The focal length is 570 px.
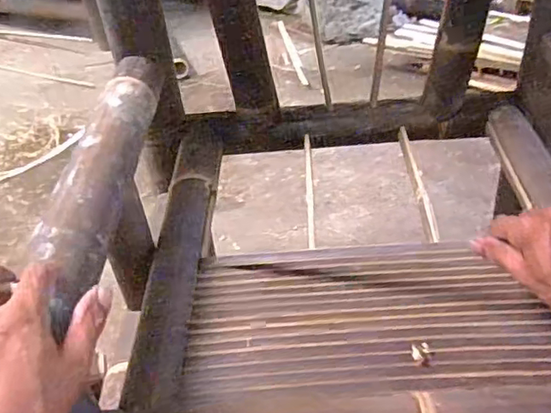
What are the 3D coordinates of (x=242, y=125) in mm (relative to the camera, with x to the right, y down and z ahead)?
(-46, -116, 803)

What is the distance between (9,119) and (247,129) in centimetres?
98.6

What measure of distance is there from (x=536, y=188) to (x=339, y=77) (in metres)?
0.910

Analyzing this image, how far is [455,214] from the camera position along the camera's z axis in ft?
3.762

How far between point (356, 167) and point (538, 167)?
57.9 centimetres

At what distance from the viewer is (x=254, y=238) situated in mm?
1122

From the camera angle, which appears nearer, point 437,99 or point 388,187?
point 437,99

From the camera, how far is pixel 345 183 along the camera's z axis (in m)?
1.213

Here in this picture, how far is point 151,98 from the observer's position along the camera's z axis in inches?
26.80

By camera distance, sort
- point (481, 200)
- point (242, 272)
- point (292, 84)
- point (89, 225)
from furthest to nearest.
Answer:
point (292, 84) > point (481, 200) > point (242, 272) > point (89, 225)

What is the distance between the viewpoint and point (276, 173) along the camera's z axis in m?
1.274

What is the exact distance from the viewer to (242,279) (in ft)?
2.066

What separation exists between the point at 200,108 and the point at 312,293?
955mm

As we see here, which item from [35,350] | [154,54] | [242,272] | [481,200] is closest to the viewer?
[35,350]

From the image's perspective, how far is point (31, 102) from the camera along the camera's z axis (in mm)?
1571

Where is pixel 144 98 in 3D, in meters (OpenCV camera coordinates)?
(-0.155, -0.129, 0.672)

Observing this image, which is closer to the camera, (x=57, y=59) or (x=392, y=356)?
(x=392, y=356)

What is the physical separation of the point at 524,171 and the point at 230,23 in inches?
17.01

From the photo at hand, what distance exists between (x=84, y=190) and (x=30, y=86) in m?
1.273

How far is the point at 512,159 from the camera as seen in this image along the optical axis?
72.6cm

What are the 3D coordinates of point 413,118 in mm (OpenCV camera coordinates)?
(197, -126, 787)

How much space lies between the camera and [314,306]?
61.9 cm

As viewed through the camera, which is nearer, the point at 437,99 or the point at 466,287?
the point at 466,287
